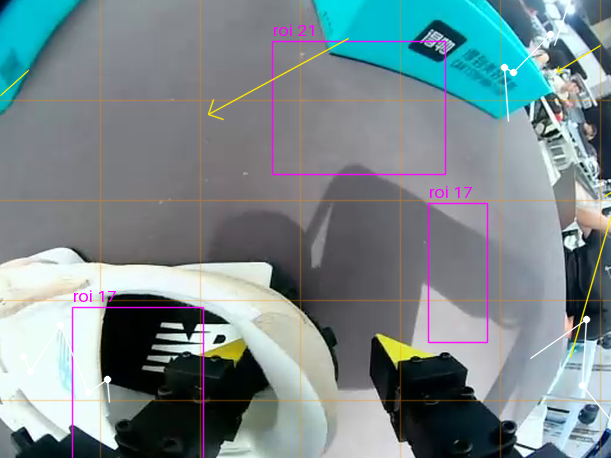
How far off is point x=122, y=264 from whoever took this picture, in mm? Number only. 137
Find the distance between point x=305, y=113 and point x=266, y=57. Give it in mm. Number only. 77
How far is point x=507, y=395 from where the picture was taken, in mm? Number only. 234
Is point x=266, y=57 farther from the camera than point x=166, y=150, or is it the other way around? point x=266, y=57
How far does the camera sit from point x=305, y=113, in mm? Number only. 200
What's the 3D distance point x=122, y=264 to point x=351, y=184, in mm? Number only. 185
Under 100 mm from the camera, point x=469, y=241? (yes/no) No
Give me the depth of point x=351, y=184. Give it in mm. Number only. 200
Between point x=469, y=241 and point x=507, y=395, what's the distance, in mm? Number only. 290
